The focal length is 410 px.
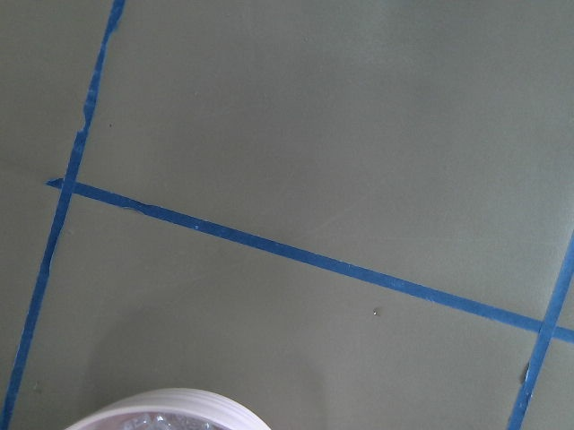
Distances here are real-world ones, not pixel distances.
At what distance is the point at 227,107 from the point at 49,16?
0.167 metres

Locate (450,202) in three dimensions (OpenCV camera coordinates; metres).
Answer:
(0.127, -0.009, 0.323)

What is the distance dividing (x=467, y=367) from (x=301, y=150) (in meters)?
0.216

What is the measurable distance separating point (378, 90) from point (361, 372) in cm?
22.4

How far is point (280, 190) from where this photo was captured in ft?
1.087

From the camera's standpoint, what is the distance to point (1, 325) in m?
0.349

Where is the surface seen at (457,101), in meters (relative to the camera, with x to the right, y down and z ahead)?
(0.131, -0.087, 0.320)

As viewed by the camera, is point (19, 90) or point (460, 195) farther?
point (19, 90)

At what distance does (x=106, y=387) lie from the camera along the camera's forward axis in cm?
34.5

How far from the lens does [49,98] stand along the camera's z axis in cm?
34.1

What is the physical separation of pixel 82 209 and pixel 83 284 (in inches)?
2.46

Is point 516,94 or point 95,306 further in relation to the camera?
point 95,306

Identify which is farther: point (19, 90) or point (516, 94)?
point (19, 90)

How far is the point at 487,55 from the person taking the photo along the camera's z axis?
0.318 metres

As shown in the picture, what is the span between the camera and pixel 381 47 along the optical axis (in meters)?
0.323

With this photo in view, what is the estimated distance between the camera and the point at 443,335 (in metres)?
0.326

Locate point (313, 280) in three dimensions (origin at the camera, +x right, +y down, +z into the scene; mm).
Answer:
(20, 54, 332)

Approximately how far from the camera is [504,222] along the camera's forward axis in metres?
0.321

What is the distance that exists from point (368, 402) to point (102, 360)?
0.221 m

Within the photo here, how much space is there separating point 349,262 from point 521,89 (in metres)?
0.187

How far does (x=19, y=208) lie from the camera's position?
345 millimetres
